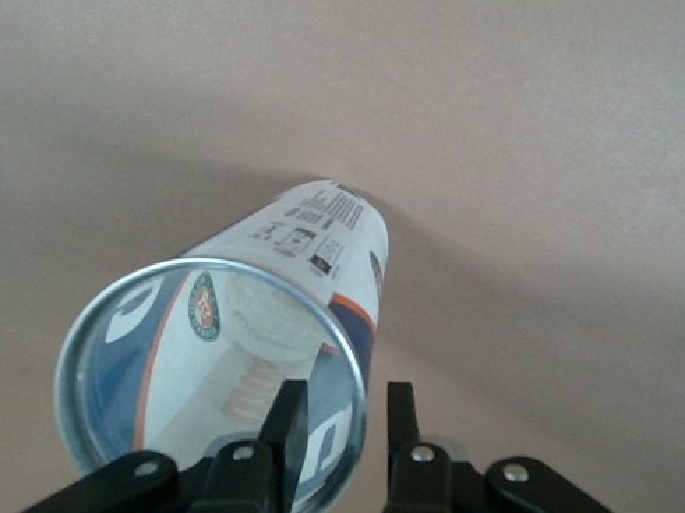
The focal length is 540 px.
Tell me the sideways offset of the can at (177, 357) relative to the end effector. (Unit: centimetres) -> left 5.7 centimetres
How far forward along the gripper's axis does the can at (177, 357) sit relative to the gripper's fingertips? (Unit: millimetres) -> ~18 millimetres
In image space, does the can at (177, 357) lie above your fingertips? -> yes
